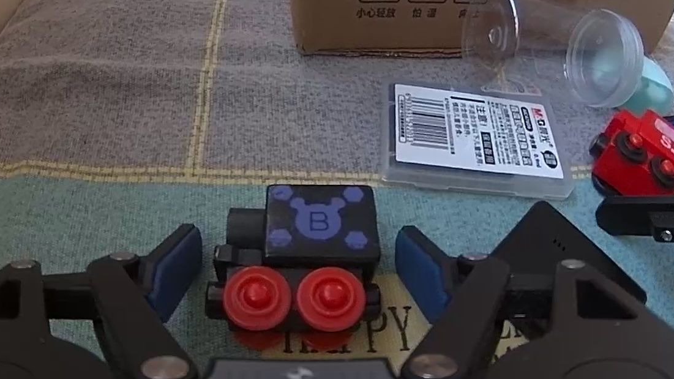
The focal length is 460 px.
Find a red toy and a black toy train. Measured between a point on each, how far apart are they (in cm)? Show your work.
Red toy: pixel (642, 155), depth ≈ 15.8 cm
Black toy train: pixel (302, 257), depth ≈ 12.6 cm
Gap across the image ≈ 15.1 cm
Depth gap = 15.8 - 12.6 = 3.2 cm
Distance = sqrt(gap across the image^2 + depth gap^2) = sqrt(15.1^2 + 3.2^2) = 15.4 cm
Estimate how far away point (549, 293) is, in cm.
8.3
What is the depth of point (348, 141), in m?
0.197
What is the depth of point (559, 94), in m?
0.221
